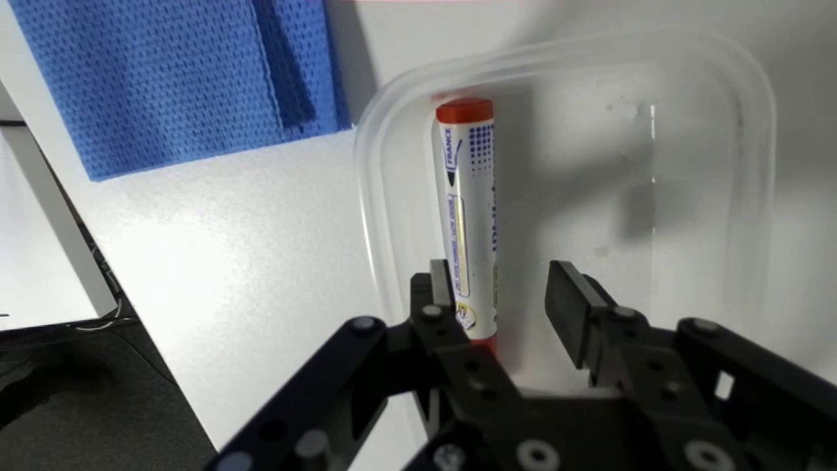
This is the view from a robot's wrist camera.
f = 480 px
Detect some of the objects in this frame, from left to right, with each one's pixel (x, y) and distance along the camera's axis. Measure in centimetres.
- blue cloth: [134, 85]; 20.5 cm
- white and red marker: [466, 165]; 17.6 cm
- clear plastic container: [644, 162]; 18.5 cm

